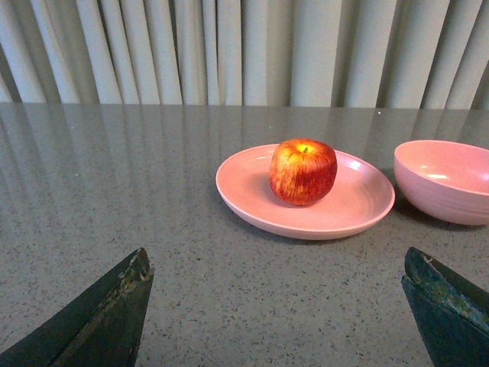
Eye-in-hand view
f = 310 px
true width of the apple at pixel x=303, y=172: 6.6 cm.
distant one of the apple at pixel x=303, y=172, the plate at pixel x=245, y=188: The plate.
